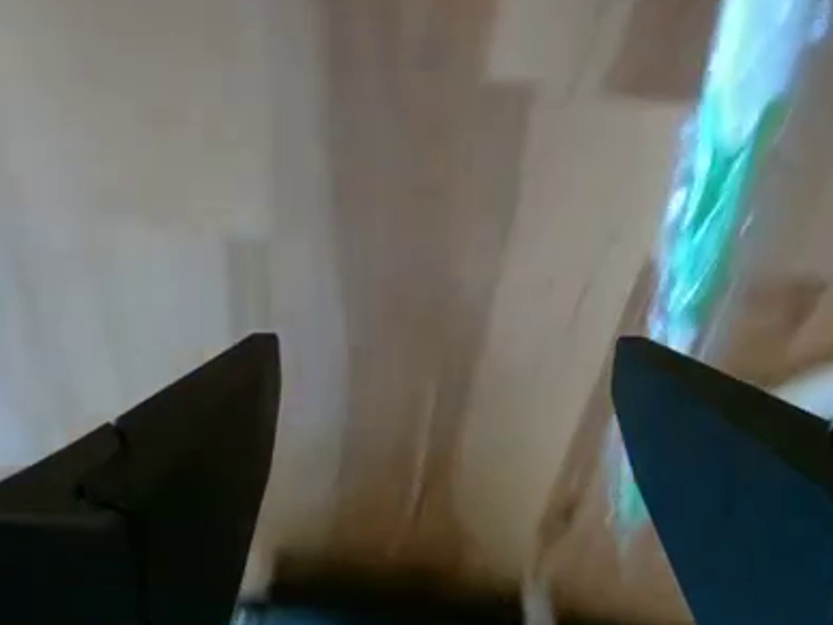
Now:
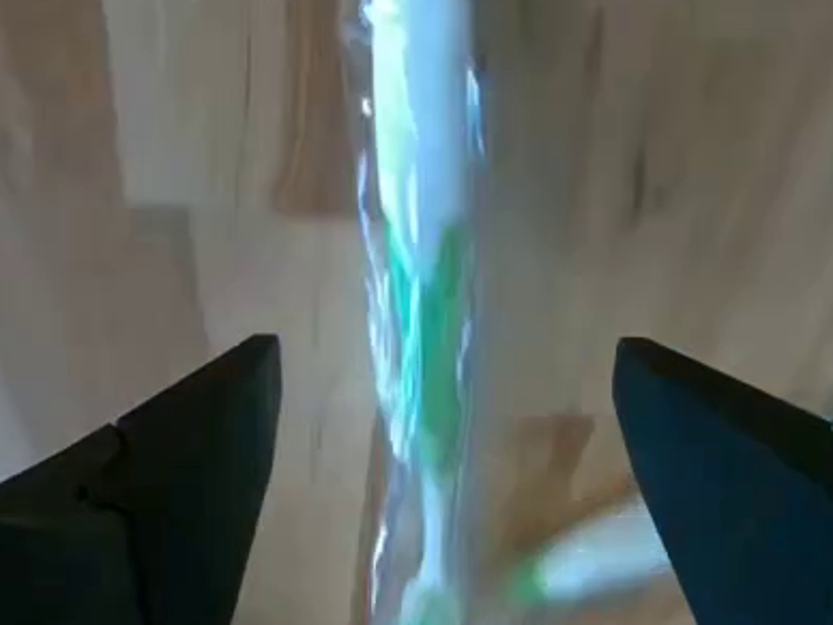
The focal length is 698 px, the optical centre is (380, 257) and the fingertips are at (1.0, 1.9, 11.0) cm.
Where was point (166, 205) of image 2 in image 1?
[520, 79]
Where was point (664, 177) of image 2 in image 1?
out of view
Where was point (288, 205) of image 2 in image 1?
[620, 83]
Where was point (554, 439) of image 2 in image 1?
[785, 302]
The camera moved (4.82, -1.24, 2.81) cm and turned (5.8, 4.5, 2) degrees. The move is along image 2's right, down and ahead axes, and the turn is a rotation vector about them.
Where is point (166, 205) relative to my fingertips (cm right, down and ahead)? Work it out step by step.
In image 1: (520, 79)
Lens distortion: small
Without the rotation = (520, 79) rotated by (-5.8, -4.5, -2) degrees = (457, 151)
Parallax in x = 457 - 166 = 291 px
Pixels from centre = 457 - 380 = 77 px
Depth = (focal length × move right - pixels from centre × move ahead) / parallax = (698 × 4.82 - 77 × 2.81) / 291 = (3364.36 - 216.37) / 291 = 3147.99 / 291 = 10.8 cm
Right of the camera = (x - centre x) × depth / focal length = (166 - 380) × 10.8 / 698 = -3.3 cm
Down from the camera = (y - centre y) × depth / focal length = (205 - 257) × 10.8 / 698 = -0.8 cm
From the fingertips = (right, down, depth) - fingertips = (-3.3, -0.8, 10.8) - (1.0, 1.9, 11.0) = (-4.3, -2.7, -0.2) cm
Between the fingers? no
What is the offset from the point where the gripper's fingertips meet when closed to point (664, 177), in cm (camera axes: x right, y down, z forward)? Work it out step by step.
In image 1: out of view, so can't triangulate
Estimated depth ≈ 10.6 cm
Right of the camera = (x - centre x) × depth / focal length = (664 - 380) × 10.6 / 698 = 4.3 cm
Down from the camera = (y - centre y) × depth / focal length = (177 - 257) × 10.6 / 698 = -1.2 cm
From the fingertips = (right, down, depth) - fingertips = (4.3, -1.2, 10.6) - (1.0, 1.9, 11.0) = (3.3, -3.1, -0.4) cm
Between the fingers? no
